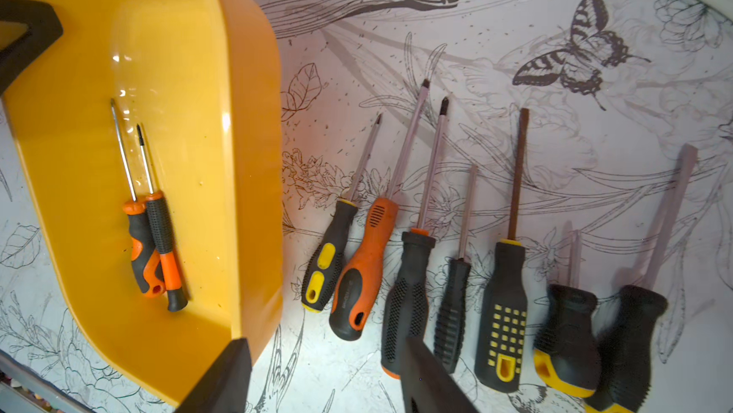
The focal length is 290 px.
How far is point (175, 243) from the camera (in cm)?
23.9
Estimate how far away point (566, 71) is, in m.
0.221
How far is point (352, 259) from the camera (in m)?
0.215
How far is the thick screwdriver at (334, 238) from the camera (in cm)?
21.8
